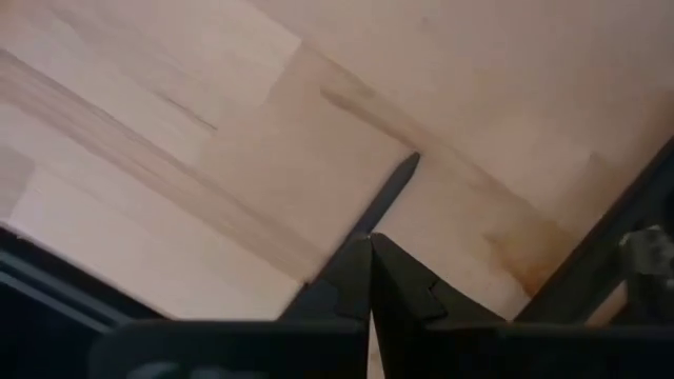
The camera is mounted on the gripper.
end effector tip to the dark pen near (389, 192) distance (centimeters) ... 10
